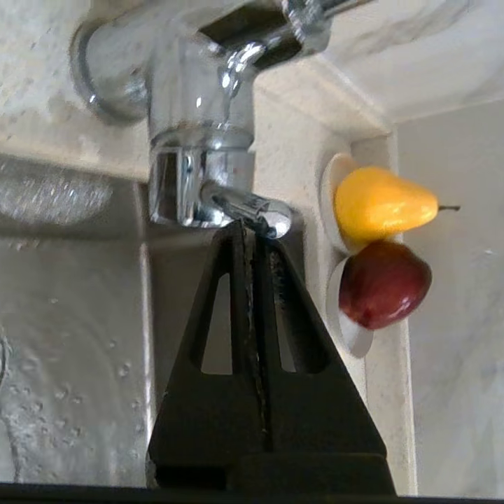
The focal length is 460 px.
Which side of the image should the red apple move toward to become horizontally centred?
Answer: left
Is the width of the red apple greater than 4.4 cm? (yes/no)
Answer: yes
